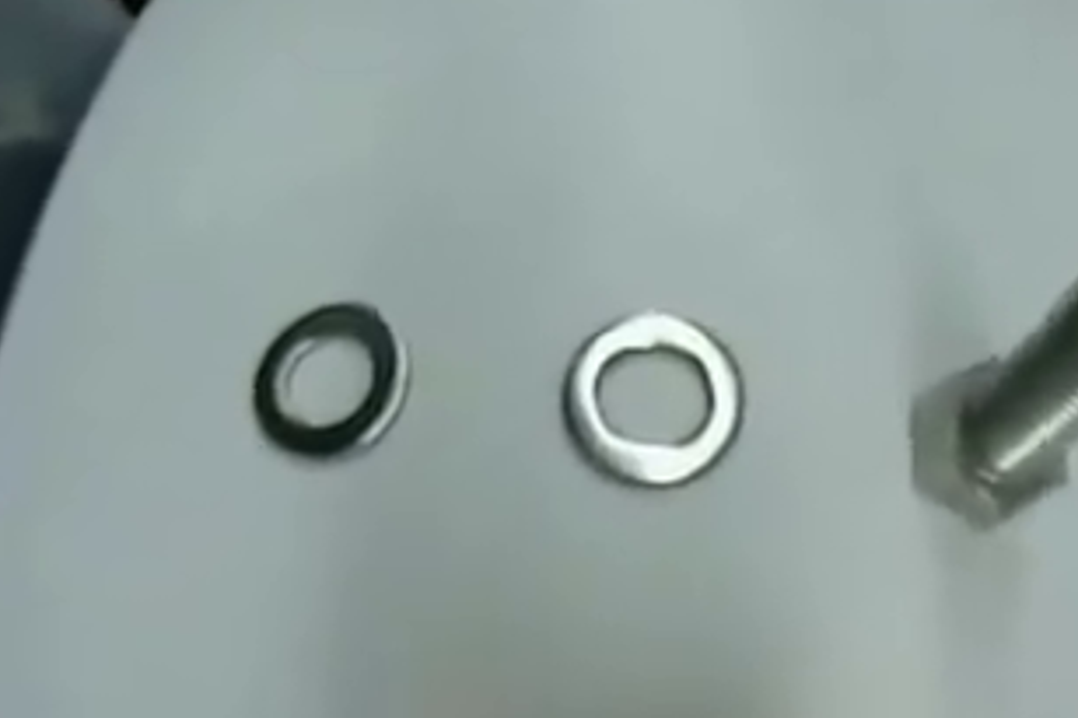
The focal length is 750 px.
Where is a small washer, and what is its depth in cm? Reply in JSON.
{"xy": [635, 460], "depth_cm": 13.9}
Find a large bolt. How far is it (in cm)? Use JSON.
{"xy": [999, 425], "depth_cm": 11.6}
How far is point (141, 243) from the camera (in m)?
0.162
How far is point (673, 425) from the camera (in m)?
0.142
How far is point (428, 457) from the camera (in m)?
0.141
